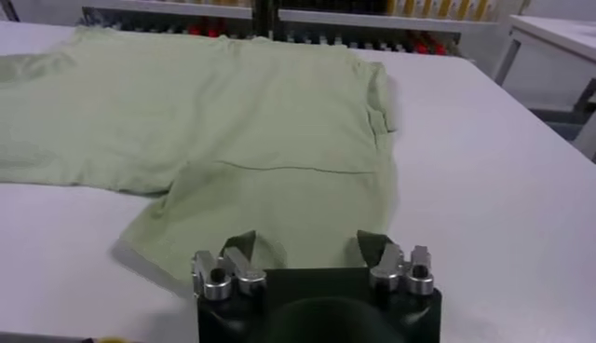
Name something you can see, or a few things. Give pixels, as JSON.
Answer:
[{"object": "shirt", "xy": [232, 130]}]

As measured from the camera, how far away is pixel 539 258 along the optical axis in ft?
0.72

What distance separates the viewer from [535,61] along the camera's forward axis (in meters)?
1.93

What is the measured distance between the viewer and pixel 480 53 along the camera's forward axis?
130.6cm

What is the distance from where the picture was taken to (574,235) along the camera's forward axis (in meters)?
0.23

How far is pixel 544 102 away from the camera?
207.1cm

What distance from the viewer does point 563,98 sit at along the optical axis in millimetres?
2061

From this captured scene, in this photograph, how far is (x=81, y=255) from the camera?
190 mm
